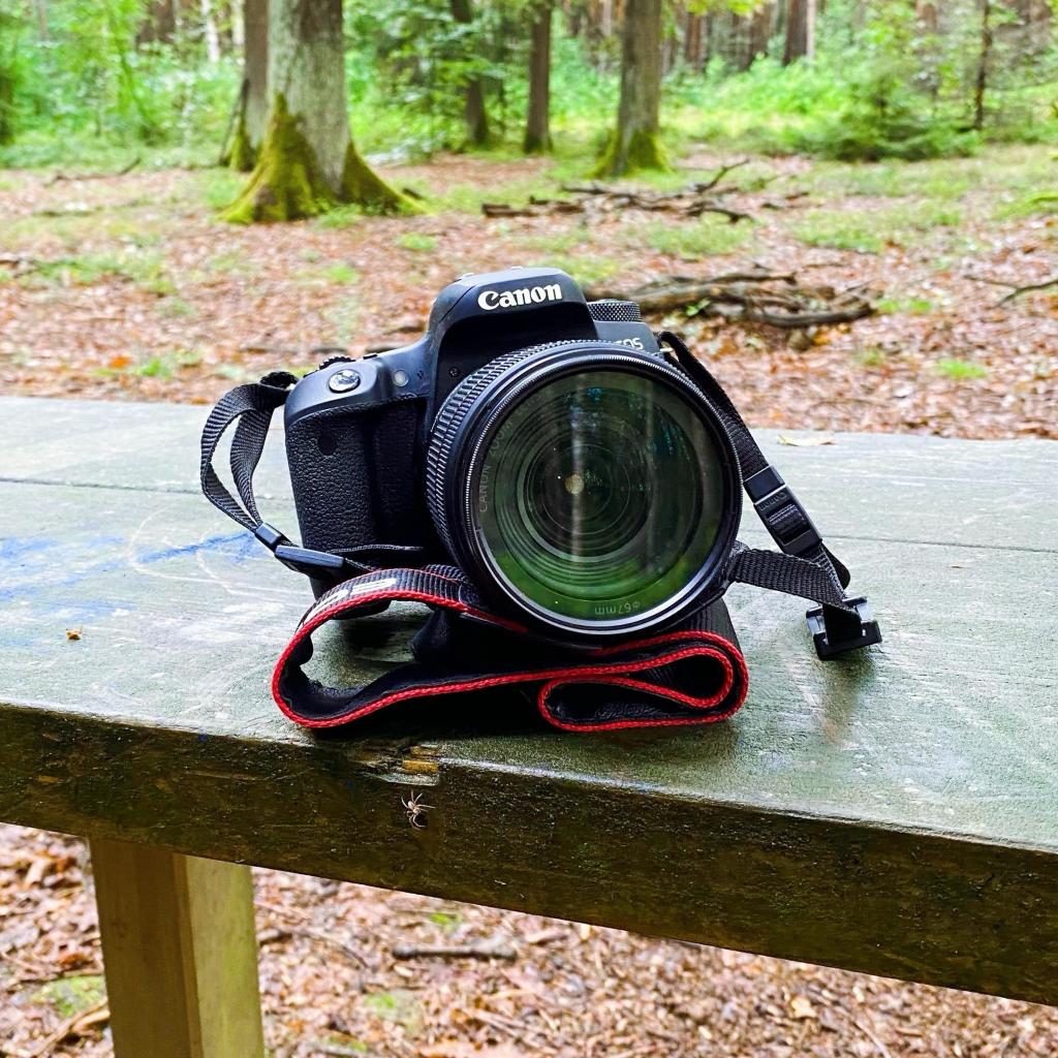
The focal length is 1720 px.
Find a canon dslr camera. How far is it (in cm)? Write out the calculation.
Location: (524, 458)
Endpoints: (285, 407), (740, 509)
Span in the image = sqrt((740 - 285)**2 + (509 - 407)**2) = 466 px
Actual span ~ 12.9 cm
Distance from the camera = focal length * actual span / span in the image = 1720 * 12.9 / 466 = 47.6 cm
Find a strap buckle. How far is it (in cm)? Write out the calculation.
Location: (299, 554)
Endpoints: (254, 532), (340, 572)
Span in the image = sqrt((340 - 254)**2 + (572 - 532)**2) = 95 px
Actual span ~ 2.8 cm
Distance from the camera = focal length * actual span / span in the image = 1720 * 2.8 / 95 = 50.7 cm
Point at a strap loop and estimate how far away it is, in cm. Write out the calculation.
Location: (518, 659)
Endpoints: (289, 647), (746, 680)
Span in the image = sqrt((746 - 289)**2 + (680 - 647)**2) = 458 px
Actual span ~ 12.6 cm
Distance from the camera = focal length * actual span / span in the image = 1720 * 12.6 / 458 = 47.3 cm
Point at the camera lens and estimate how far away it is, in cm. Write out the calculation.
Location: (587, 489)
Endpoints: (437, 428), (727, 546)
Span in the image = sqrt((727 - 437)**2 + (546 - 428)**2) = 313 px
Actual span ~ 8.6 cm
Distance from the camera = focal length * actual span / span in the image = 1720 * 8.6 / 313 = 47.3 cm
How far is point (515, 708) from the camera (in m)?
0.49
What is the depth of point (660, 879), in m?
0.45
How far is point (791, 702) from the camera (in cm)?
48.6
